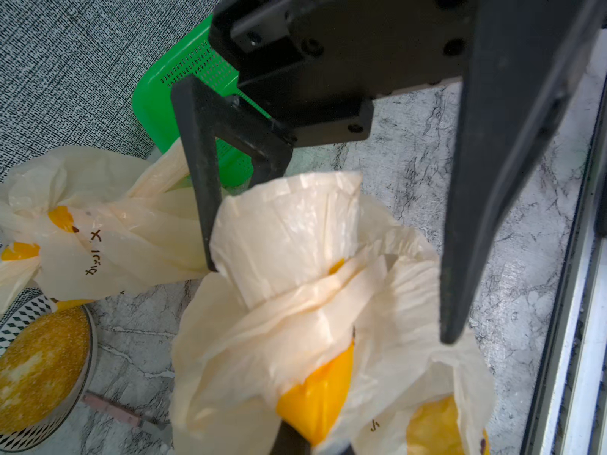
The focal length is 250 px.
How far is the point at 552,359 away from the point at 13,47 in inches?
30.80

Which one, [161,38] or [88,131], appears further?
[161,38]

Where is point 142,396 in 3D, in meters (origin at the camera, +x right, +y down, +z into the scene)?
(-0.230, 0.226, 0.360)

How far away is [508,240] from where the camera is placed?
331 millimetres

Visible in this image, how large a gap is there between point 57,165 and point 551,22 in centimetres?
35.8

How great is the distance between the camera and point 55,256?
0.742 ft

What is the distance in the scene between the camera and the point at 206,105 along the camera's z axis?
12.0 cm

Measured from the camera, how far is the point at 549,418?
0.879 ft

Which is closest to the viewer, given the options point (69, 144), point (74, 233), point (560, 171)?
point (74, 233)

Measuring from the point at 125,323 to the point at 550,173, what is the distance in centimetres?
65.7

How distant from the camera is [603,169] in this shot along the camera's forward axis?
12.95 inches

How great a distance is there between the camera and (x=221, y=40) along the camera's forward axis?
0.10 meters

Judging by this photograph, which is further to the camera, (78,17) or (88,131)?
(88,131)

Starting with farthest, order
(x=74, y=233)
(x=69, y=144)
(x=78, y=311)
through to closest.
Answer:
1. (x=69, y=144)
2. (x=78, y=311)
3. (x=74, y=233)

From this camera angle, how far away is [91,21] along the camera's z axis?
0.42 meters

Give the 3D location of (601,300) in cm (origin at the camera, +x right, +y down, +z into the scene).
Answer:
(35.1, 8.0, 29.2)

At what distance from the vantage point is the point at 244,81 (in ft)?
0.36

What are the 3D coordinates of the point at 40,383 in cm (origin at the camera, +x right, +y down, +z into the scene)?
(-36.5, 20.3, 35.4)

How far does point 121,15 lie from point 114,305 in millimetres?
459

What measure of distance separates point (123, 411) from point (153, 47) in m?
0.59

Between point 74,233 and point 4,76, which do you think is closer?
point 74,233

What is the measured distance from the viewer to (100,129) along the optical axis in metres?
0.47

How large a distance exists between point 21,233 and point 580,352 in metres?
0.57
